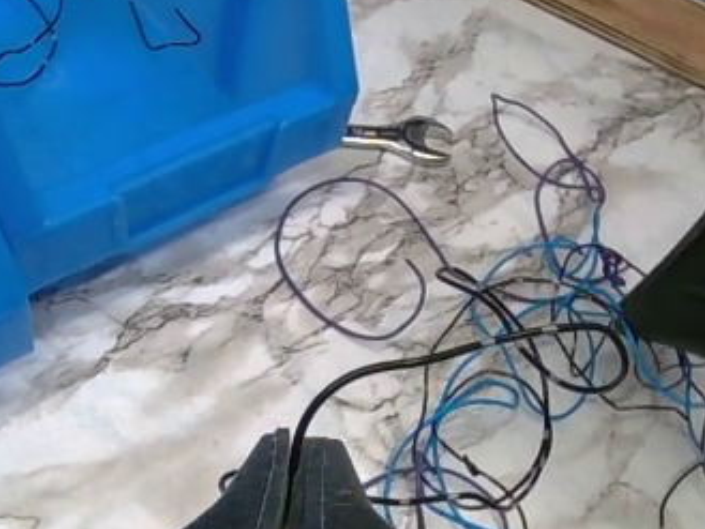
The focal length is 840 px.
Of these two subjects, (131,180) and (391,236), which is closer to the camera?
(131,180)

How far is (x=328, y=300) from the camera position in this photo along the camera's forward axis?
1.174 ft

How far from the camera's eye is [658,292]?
1.037 ft

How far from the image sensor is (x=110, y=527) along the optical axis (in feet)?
0.910

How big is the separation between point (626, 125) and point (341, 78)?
0.707 feet

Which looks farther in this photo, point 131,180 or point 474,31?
point 474,31

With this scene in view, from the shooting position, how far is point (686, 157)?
481 mm

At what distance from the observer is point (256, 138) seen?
32.4cm

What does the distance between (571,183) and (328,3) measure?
0.179 metres

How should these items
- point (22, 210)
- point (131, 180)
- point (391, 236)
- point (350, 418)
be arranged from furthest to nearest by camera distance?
point (391, 236) > point (350, 418) > point (131, 180) > point (22, 210)

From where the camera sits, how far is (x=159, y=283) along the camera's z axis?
1.119 ft

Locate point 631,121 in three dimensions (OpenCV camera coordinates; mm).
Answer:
(158, -80, 488)

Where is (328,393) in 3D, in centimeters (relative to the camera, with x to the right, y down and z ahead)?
(-0.9, 5.1, 32.9)

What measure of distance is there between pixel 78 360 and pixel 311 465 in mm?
212

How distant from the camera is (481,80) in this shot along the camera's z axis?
1.552ft

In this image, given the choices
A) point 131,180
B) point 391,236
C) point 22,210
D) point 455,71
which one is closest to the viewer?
point 22,210

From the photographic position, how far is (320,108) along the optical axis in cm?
33.6

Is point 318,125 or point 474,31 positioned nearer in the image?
point 318,125

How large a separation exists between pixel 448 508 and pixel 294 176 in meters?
0.168

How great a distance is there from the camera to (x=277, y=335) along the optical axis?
0.341 meters

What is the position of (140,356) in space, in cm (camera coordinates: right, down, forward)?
(-8.2, 3.6, 31.9)

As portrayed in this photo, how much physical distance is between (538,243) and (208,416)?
18.7 centimetres

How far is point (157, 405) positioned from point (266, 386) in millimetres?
43
